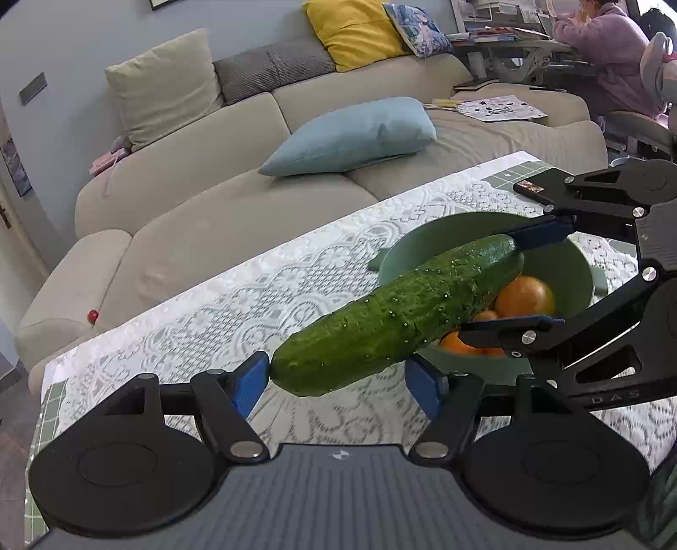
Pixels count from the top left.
Operator: Looking at this photo, what's the depth of the blue cushion located at x=351, y=136?
Robot: 69.9 cm
Operator: What's the depth of the green bowl located at x=570, y=278 in this frame?
Robot: 24.1 cm
Operator: What distance separates the point at x=403, y=28 from the camera?
Robot: 107.8 cm
Operator: Please tell me the depth of the beige sofa located at x=203, y=212 as seen from the camera.
Robot: 77.6 cm
Operator: If I'm looking through this camera, how far away is the dark phone located at x=533, y=186?
Robot: 46.6 cm
Operator: need distance the small red ball located at x=92, y=314 to the blue cushion located at x=351, y=136
Robot: 77.5 cm
